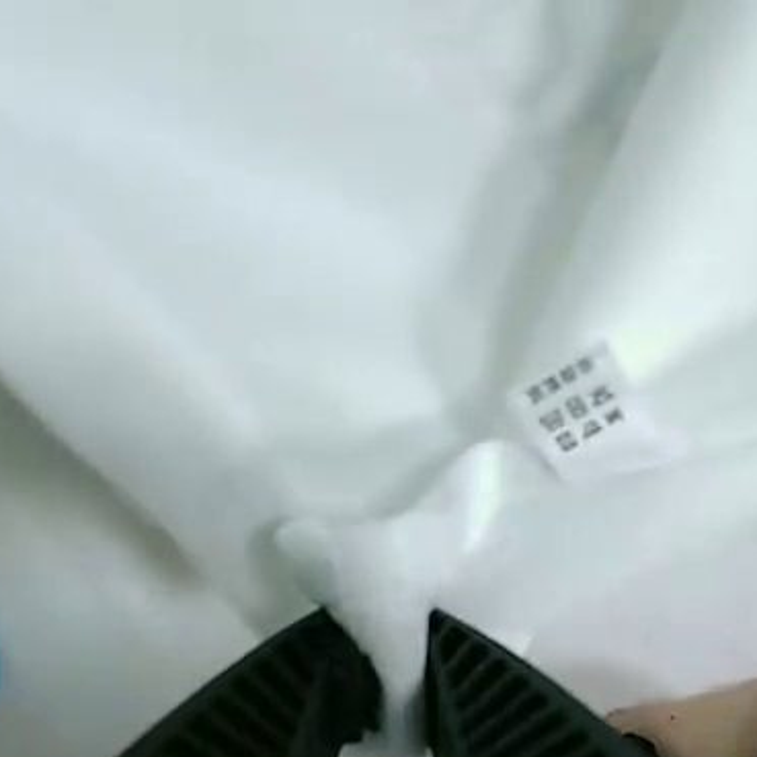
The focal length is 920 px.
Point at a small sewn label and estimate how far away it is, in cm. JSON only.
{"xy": [579, 419], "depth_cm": 14.4}
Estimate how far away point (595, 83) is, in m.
0.126
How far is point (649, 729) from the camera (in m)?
0.202
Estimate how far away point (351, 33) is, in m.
0.119
